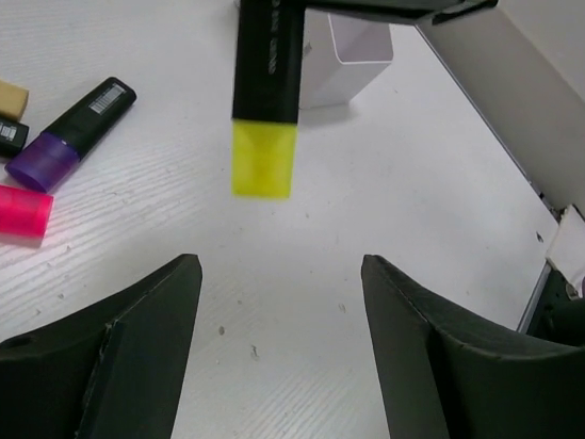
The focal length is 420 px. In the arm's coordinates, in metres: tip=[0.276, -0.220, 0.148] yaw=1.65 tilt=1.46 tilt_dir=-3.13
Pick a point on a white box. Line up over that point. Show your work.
White box: at (352, 46)
Spot straight below the gripper: (165, 348)
Error right in the picture: about 0.134 m
Error up in the picture: about 0.320 m
Picture right, in the arm's axes = (cos(yaw), sin(yaw)) = (cos(1.65), sin(1.65)) = (-0.079, 0.997)
Picture up, in the arm's axes = (-sin(yaw), cos(yaw)) = (-0.997, -0.079)
Move = error right * picture right + error up * picture up = 0.134 * (-0.079, 0.997) + 0.320 * (-0.997, -0.079) = (-0.330, 0.108) m
New position = tip + move = (0.276, -0.220) + (-0.330, 0.108) = (-0.054, -0.112) m
Distance to move = sqrt((-0.330)^2 + 0.108^2) = 0.347 m
Lined up before the move (within 0.02 m)? 0.347 >= 0.02, so no
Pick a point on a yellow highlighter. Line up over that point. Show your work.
Yellow highlighter: at (265, 83)
Spot straight below the gripper: (165, 348)
Error right in the picture: about -0.017 m, ignoring height (the point only appears right of the landing spot because of the viewpoint)
Error up in the picture: about 0.065 m
Picture right, in the arm's axes = (cos(yaw), sin(yaw)) = (cos(1.65), sin(1.65)) = (-0.079, 0.997)
Picture up, in the arm's axes = (-sin(yaw), cos(yaw)) = (-0.997, -0.079)
Move = error right * picture right + error up * picture up = -0.017 * (-0.079, 0.997) + 0.065 * (-0.997, -0.079) = (-0.063, -0.022) m
New position = tip + move = (0.276, -0.220) + (-0.063, -0.022) = (0.213, -0.242) m
Distance to move = sqrt((-0.063)^2 + (-0.022)^2) = 0.067 m
Lined up before the move (within 0.02 m)? 0.067 >= 0.02, so no
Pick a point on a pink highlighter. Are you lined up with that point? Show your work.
Pink highlighter: at (0, 209)
Spot straight below the gripper: (165, 348)
Error right in the picture: about -0.103 m
Error up in the picture: about 0.054 m
Picture right, in the arm's axes = (cos(yaw), sin(yaw)) = (cos(1.65), sin(1.65)) = (-0.079, 0.997)
Picture up, in the arm's axes = (-sin(yaw), cos(yaw)) = (-0.997, -0.079)
Move = error right * picture right + error up * picture up = -0.103 * (-0.079, 0.997) + 0.054 * (-0.997, -0.079) = (-0.046, -0.107) m
New position = tip + move = (0.276, -0.220) + (-0.046, -0.107) = (0.230, -0.327) m
Distance to move = sqrt((-0.046)^2 + (-0.107)^2) = 0.116 m
Lined up (within 0.02 m)? 0.116 >= 0.02, so no
